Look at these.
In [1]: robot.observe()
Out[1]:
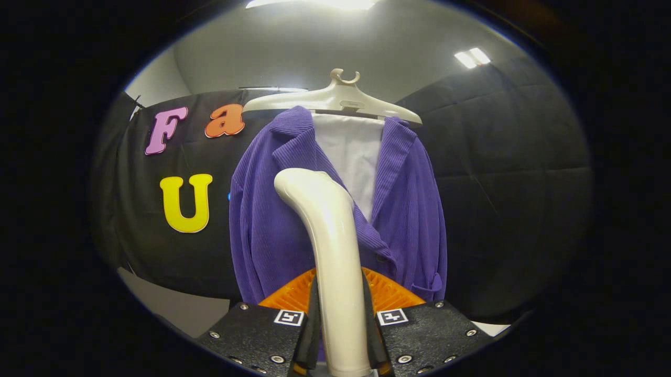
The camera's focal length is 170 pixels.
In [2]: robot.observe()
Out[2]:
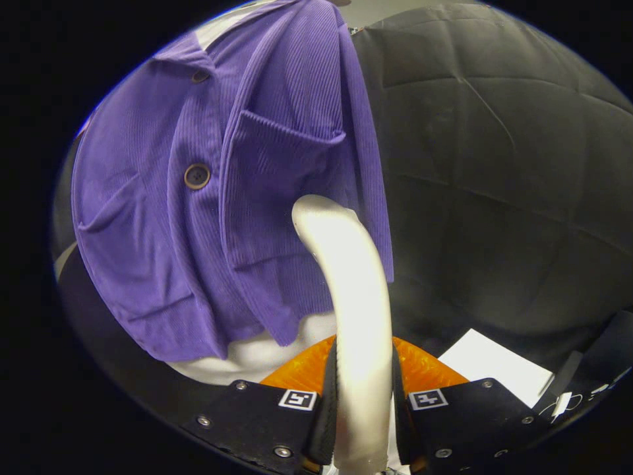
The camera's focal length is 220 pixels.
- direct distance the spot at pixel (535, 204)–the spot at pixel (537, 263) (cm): 15.4
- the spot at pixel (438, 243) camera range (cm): 55.7
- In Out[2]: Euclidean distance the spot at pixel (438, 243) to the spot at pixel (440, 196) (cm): 16.0
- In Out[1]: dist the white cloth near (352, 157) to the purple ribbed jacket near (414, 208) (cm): 14.4
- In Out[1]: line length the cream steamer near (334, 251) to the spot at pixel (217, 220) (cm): 73.6
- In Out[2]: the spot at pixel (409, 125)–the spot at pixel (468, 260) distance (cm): 48.9
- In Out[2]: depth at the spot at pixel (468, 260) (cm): 47.0
